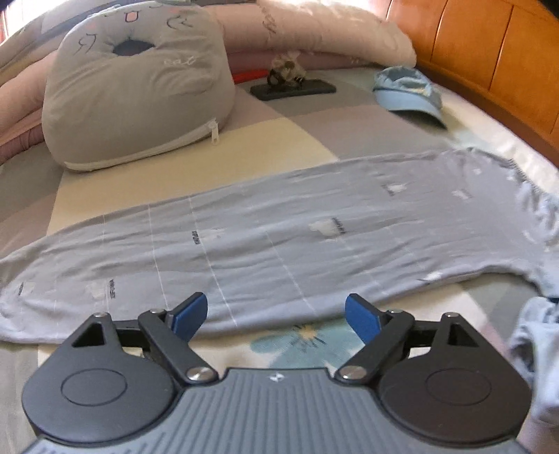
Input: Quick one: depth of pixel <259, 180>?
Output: 10.4 inches
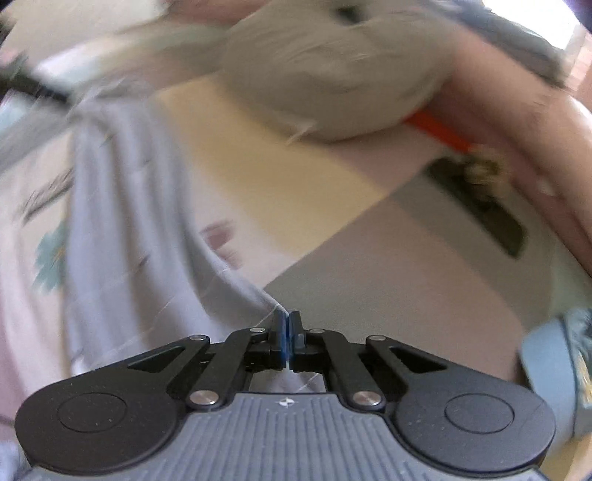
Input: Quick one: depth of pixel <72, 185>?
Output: 8.4 inches
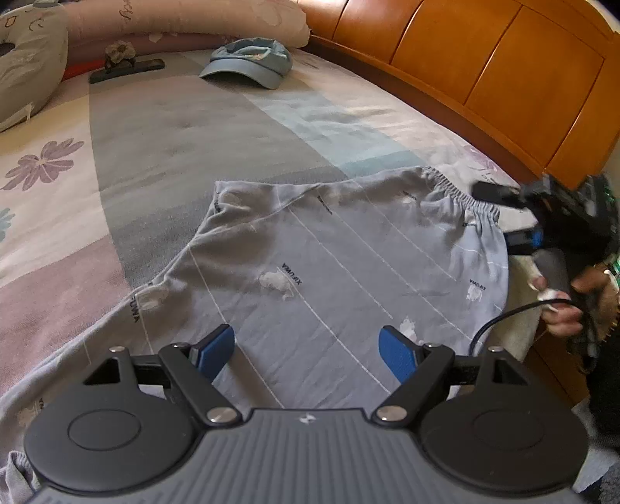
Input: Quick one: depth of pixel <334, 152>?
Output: 13.4 inches
